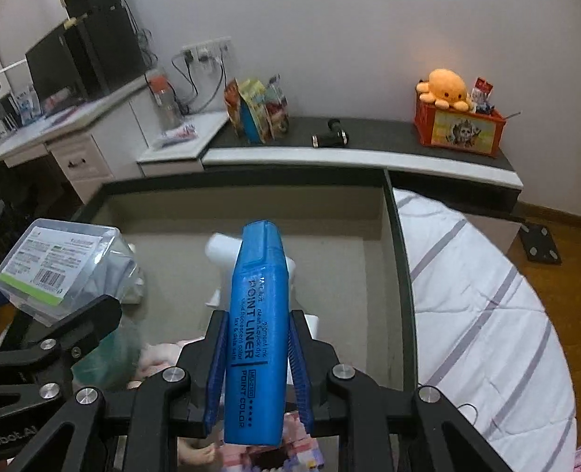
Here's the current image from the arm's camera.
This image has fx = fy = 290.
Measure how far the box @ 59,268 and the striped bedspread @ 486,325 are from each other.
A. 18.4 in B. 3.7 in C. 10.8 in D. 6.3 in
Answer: C
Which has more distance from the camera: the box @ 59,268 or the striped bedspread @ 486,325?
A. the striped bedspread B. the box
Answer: A
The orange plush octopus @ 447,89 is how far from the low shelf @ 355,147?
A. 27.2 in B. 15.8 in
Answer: B
